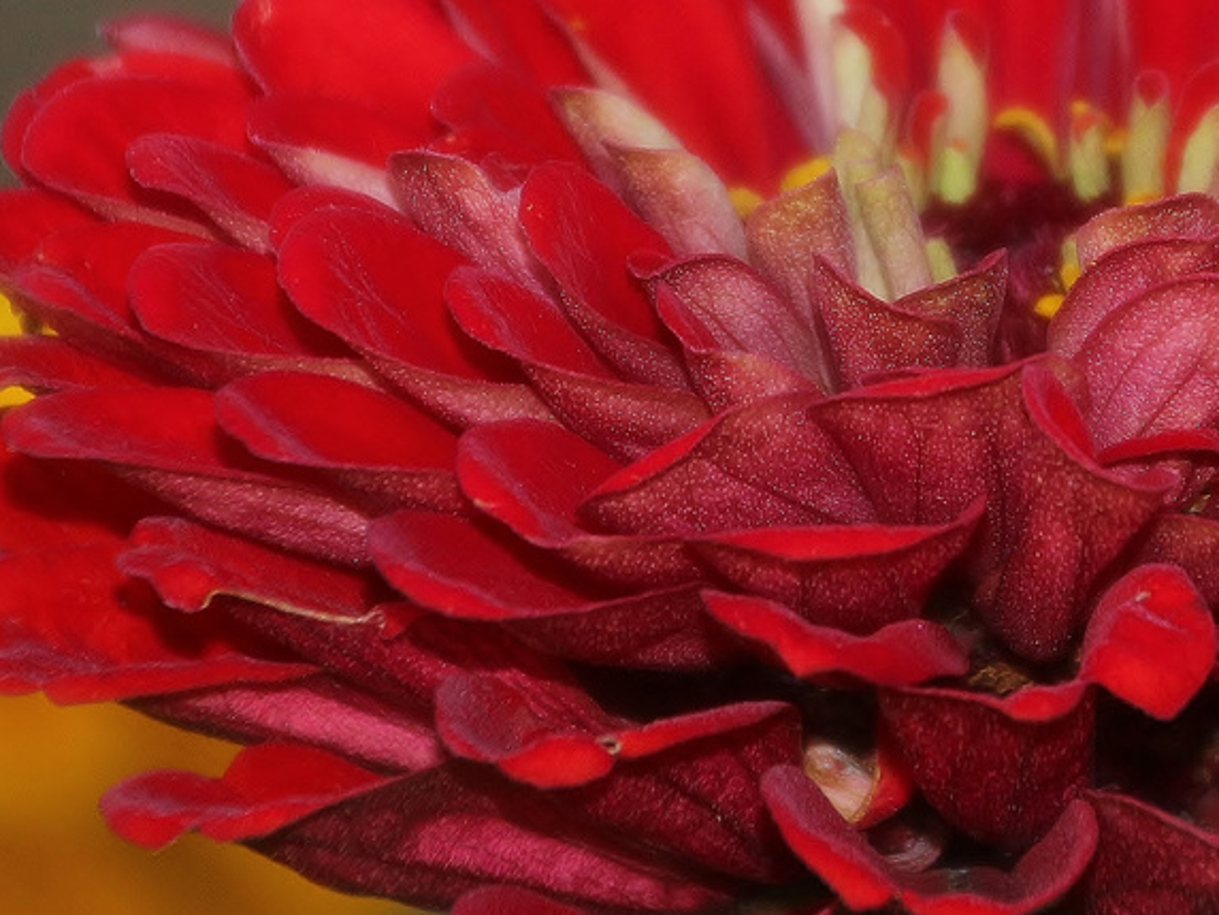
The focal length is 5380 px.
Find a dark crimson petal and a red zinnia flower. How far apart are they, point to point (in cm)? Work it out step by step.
Dark crimson petal: at (480, 847), depth: about 15.4 cm
Red zinnia flower: at (1049, 395), depth: about 15.0 cm
Gap across the image: about 2.1 cm
Depth gap = 15.4 - 15.0 = 0.4 cm
Total distance = sqrt(gap across the image^2 + depth gap^2) = sqrt(2.1^2 + 0.4^2) = 2.1 cm
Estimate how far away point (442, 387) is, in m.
0.157
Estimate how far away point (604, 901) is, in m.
0.157
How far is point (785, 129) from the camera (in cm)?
19.9
